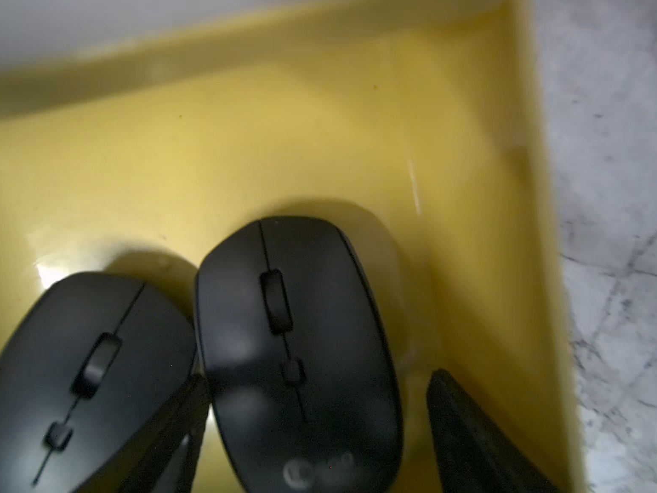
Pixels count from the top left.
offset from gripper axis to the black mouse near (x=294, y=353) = 6 millimeters to the left, 21 millimeters up
